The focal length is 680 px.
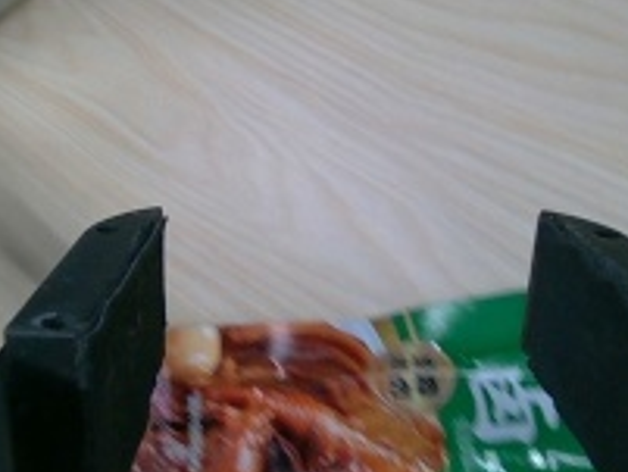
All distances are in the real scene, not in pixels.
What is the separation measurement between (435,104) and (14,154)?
186 mm

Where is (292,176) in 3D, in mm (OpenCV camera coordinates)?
(-9, -23, 266)

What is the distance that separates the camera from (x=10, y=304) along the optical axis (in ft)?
0.852

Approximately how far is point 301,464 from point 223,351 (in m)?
0.047

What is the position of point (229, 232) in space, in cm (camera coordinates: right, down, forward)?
(-3.2, -0.1, 25.8)

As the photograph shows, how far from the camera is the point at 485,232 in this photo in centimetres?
24.1

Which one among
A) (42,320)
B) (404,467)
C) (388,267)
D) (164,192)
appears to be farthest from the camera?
(164,192)

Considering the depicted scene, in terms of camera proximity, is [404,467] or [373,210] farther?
[373,210]

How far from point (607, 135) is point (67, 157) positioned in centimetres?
21.8

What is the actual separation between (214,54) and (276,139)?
0.060 metres

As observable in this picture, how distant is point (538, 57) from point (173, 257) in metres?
0.165

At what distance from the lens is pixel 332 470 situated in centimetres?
20.3

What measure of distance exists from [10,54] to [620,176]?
0.283 m

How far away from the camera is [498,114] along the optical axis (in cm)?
26.3

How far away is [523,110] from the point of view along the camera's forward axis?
10.33 inches

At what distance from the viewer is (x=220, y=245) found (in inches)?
10.10

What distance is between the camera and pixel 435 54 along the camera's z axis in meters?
0.282

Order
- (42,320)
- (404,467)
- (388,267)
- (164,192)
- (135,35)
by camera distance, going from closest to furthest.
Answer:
(42,320)
(404,467)
(388,267)
(164,192)
(135,35)

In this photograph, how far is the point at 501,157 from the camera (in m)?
0.254

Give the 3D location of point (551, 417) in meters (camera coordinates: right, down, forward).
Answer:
(0.068, 0.052, 0.200)

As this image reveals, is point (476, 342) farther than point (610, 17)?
No

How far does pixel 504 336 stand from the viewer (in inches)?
8.45

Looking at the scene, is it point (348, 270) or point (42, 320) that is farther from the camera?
point (348, 270)
